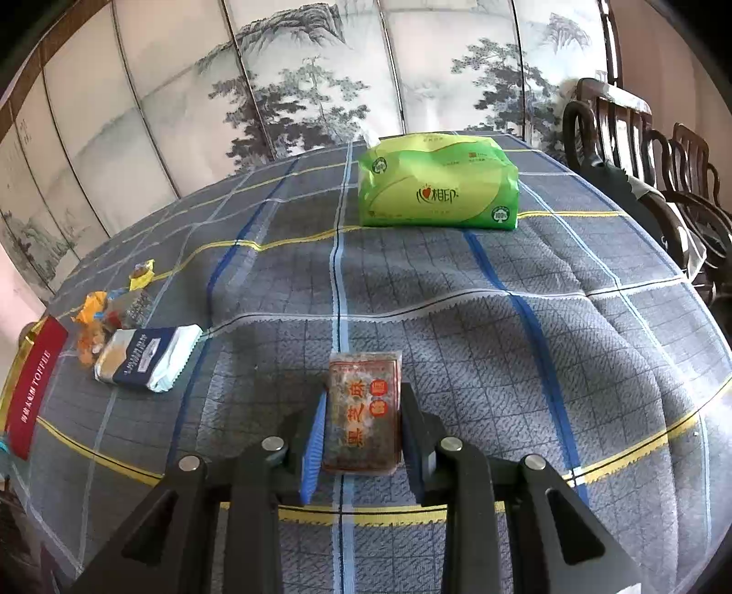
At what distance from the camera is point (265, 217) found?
0.938 ft

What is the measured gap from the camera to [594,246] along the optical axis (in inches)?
6.63

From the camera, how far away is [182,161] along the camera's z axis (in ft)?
2.744

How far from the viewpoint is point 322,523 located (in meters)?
0.094

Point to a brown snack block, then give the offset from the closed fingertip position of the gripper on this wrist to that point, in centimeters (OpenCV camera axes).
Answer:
(363, 416), offset (0.0, 0.2, -2.5)

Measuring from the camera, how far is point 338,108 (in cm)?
77.5

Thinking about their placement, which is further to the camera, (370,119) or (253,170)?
(370,119)

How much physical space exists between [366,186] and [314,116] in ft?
2.756

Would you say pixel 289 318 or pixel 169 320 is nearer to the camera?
pixel 289 318

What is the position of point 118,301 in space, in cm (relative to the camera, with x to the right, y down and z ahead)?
(-24.8, -1.5, 20.8)

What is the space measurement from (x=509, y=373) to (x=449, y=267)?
85mm

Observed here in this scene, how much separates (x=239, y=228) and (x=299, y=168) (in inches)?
8.35

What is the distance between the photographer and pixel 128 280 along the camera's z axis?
298mm

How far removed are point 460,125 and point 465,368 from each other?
1071 mm

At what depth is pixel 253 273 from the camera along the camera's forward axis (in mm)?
215

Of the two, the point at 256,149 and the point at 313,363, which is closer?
the point at 313,363

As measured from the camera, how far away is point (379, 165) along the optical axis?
0.668ft

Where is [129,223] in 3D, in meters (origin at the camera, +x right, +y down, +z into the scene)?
(-1.115, -0.447, 0.956)
